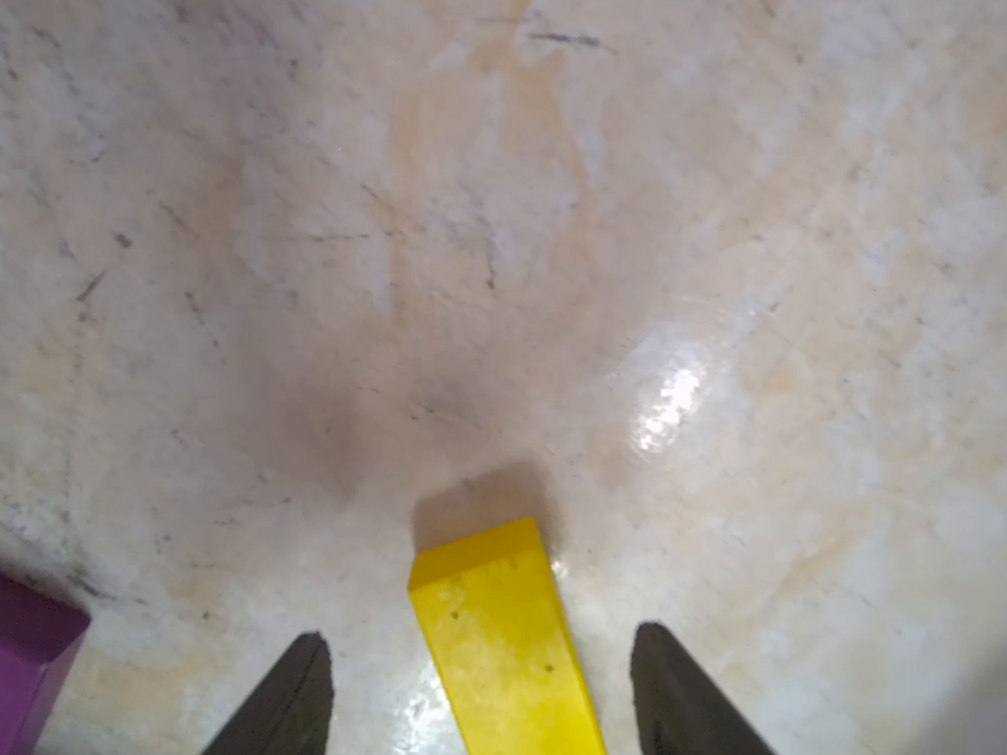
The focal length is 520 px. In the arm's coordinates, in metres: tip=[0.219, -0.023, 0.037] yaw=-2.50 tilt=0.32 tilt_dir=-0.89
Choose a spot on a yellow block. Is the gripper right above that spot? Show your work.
Yellow block: at (483, 592)
Where the gripper would land: (479, 623)
Error right in the picture ≈ 0.001 m
Error up in the picture ≈ 0.007 m
Picture right, in the arm's axes = (cos(yaw), sin(yaw)) = (cos(-2.50), sin(-2.50)) = (-0.801, -0.598)
Picture up, in the arm's axes = (-sin(yaw), cos(yaw)) = (0.598, -0.801)
Move = error right × picture right + error up × picture up = 0.001 × (-0.801, -0.598) + 0.007 × (0.598, -0.801) = (0.003, -0.006) m
Target = tip + move = (0.219, -0.023) + (0.003, -0.006) = (0.222, -0.029) m
Length of the move = √(0.003² + (-0.006)²) = 0.007 m
Lined up (within 0.02 m)? 0.007 < 0.02, so yes
